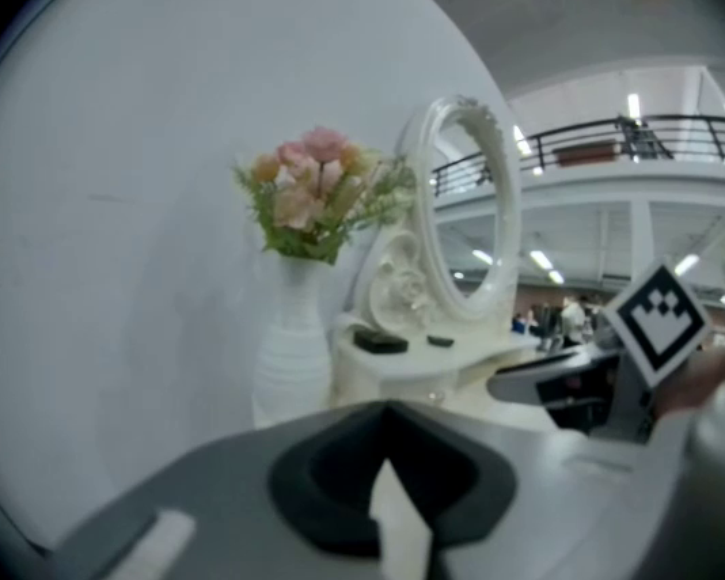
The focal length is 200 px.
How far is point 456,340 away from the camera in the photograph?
1.421 ft

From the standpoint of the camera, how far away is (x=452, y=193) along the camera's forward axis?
9.835ft

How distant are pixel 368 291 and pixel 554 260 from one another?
5.417m

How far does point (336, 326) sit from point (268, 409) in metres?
0.159

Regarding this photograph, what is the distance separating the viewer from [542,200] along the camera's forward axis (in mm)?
1997

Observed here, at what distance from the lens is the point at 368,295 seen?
1.072ft

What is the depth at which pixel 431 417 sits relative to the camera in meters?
0.079

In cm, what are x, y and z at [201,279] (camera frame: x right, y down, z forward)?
(-21.9, -1.7, 24.4)

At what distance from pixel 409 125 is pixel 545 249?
4.668 meters

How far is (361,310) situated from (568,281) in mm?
6262

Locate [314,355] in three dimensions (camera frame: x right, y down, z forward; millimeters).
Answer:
(-56, 75, 228)

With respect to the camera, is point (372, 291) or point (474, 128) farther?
point (474, 128)

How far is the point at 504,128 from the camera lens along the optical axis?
2.226 ft

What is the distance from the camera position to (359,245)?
361 millimetres

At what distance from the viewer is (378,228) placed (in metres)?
0.370

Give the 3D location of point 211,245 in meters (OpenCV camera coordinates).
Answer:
(-0.207, -0.062, 0.248)

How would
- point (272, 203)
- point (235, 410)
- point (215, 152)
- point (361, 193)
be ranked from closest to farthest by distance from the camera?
point (272, 203) < point (361, 193) < point (215, 152) < point (235, 410)

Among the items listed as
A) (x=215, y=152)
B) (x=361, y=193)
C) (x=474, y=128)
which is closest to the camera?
(x=361, y=193)

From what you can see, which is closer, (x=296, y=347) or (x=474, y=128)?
(x=296, y=347)

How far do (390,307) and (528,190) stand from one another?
314.6cm

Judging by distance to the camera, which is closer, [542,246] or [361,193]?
[361,193]

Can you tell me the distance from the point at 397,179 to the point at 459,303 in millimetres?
339

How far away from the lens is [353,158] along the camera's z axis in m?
0.162
